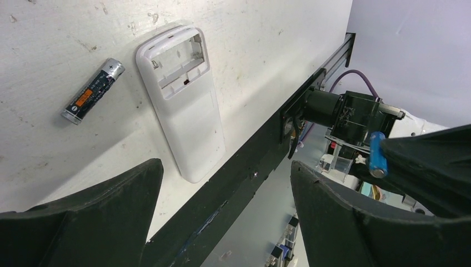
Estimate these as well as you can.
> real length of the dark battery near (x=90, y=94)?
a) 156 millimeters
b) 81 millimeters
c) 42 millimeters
c
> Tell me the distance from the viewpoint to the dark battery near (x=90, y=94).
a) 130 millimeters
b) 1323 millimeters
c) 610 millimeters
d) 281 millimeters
a
